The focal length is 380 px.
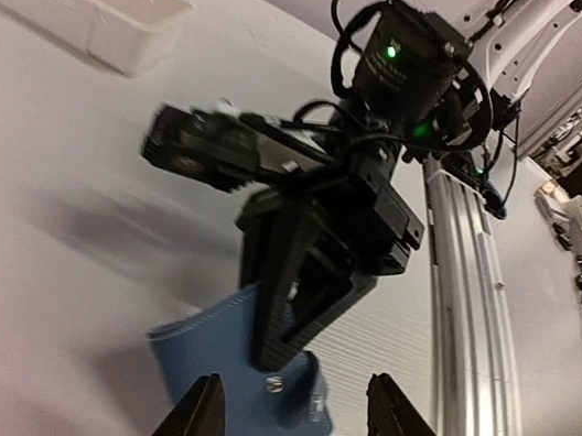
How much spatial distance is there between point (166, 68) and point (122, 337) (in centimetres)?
28.1

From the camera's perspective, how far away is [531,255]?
0.502 m

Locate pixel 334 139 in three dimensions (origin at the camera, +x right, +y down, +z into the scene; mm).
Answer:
(25, -44, 209)

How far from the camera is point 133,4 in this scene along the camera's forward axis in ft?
1.149

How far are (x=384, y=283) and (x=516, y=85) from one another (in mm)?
321

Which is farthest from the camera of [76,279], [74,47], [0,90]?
[74,47]

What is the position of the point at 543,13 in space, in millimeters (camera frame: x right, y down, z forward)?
(209, -166, 229)

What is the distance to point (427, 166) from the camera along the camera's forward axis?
505mm

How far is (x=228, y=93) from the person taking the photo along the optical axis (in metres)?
0.386

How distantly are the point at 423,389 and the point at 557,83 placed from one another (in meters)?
0.693

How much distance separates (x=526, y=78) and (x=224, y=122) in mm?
428

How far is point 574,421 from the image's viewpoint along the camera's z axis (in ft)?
1.104

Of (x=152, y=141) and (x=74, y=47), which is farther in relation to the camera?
(x=74, y=47)

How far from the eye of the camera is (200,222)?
278 mm

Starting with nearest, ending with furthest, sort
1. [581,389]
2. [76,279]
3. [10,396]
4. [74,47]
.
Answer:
[10,396]
[76,279]
[74,47]
[581,389]

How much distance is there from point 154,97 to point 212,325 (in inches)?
9.85

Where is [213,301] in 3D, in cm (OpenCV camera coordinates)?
(-5.2, 5.6, 24.8)

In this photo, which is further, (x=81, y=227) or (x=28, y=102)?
(x=28, y=102)

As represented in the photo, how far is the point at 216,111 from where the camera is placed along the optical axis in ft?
0.554

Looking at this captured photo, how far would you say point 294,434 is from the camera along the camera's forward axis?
18.2 centimetres

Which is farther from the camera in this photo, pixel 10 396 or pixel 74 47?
pixel 74 47

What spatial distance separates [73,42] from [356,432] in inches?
16.80

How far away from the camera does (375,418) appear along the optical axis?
8.4 centimetres
